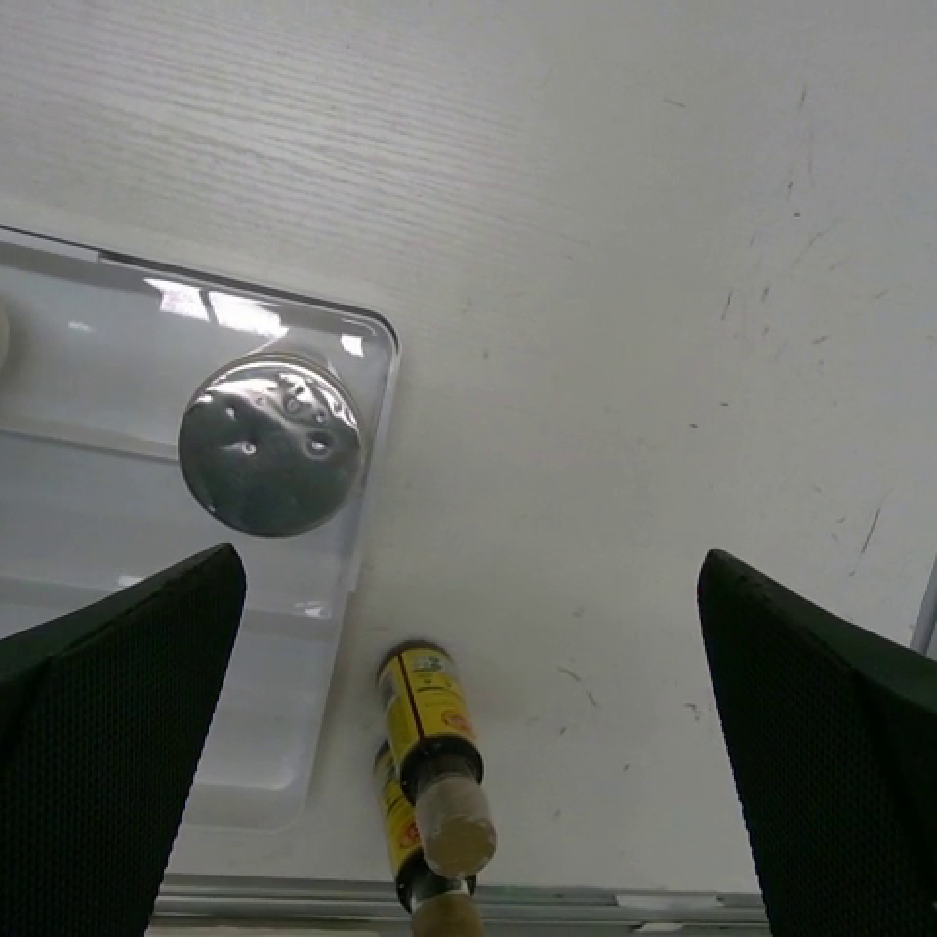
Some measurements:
### If we only count the gripper's forward direction, how far is the short silver-lidded jar located at (272, 440) from the fingertips in cm? Round it. Say it as you would aloud.
Eight centimetres

### Give me the range from the camera to the bottle located at (432, 740). Answer in cm. Round it. Say it as you would aloud.
Thirty-three centimetres

### does the tool need to go right to center on the short silver-lidded jar located at (272, 440)
Answer yes or no.
No

### How far is the bottle located at (432, 740) laterally from where the fingertips are in cm? Round it. Say it as you would aloud.
Left two centimetres

